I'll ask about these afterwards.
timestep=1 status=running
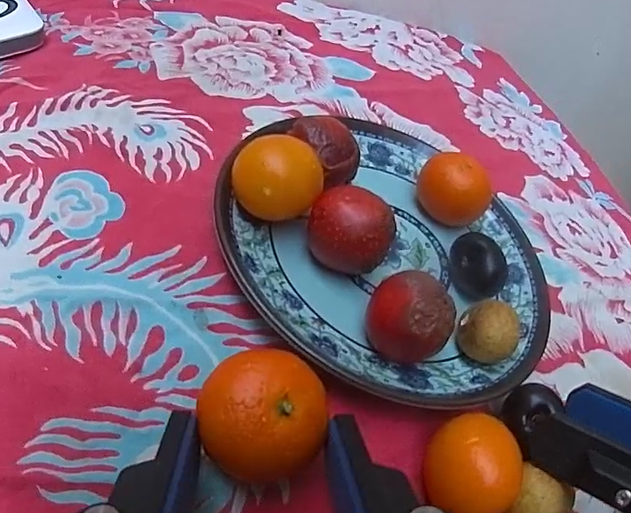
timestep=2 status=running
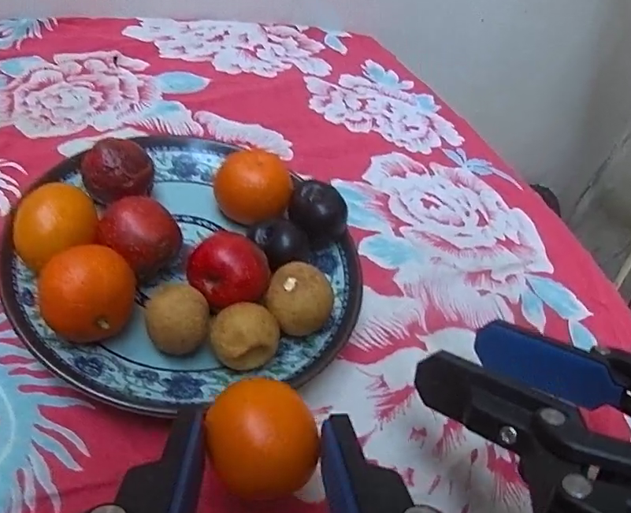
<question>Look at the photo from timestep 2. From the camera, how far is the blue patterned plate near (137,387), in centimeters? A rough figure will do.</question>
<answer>14 centimetres</answer>
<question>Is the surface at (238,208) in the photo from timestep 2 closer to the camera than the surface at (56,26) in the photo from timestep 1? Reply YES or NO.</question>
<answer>YES</answer>
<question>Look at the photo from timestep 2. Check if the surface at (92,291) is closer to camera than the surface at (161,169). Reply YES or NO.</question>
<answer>YES</answer>
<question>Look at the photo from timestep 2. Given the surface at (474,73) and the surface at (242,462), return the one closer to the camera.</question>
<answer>The surface at (242,462)</answer>
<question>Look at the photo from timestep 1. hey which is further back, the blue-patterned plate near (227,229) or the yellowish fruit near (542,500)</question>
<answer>The blue-patterned plate</answer>
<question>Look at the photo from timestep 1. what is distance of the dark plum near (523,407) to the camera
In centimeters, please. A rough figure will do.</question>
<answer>15 centimetres</answer>
